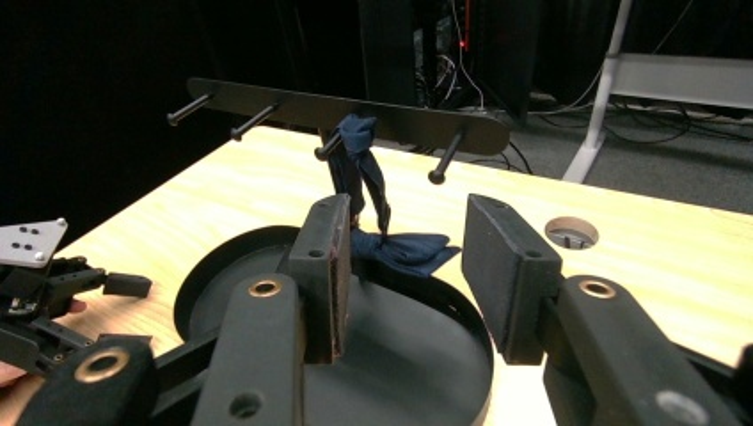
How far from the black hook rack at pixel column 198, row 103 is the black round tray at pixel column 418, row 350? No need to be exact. Around 253 millimeters
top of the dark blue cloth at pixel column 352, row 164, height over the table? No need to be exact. Around 186 millimeters
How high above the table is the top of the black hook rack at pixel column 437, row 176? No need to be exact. Around 178 millimeters
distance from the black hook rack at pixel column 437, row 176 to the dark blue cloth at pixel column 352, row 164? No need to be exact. Around 86 millimeters
